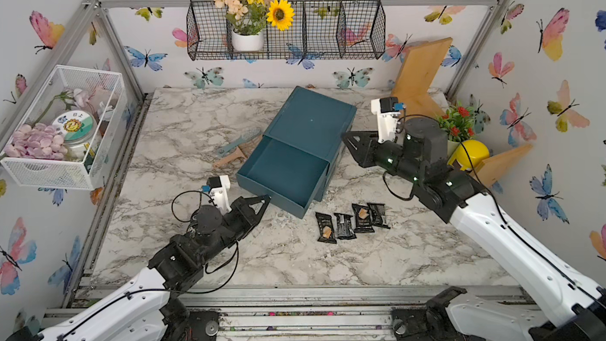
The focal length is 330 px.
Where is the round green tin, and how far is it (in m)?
(78, 126), 0.665 m
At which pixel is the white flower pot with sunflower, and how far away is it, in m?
(254, 8), 0.875 m
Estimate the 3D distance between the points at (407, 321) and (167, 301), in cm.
54.5
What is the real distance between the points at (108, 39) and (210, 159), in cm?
49.8
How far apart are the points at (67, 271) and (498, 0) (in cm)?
141.4
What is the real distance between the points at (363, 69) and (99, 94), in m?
0.855
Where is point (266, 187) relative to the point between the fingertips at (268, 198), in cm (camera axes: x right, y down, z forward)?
-0.5, -3.1, -2.7
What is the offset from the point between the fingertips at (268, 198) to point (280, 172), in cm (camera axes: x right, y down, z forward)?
2.8, -5.7, 4.1
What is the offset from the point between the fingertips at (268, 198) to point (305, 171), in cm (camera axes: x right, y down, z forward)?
8.9, -5.9, 3.3
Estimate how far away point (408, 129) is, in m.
0.567
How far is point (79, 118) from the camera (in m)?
0.678
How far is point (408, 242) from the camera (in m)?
0.886
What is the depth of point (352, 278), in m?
0.827
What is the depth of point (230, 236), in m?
0.660
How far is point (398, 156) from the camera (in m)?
0.633
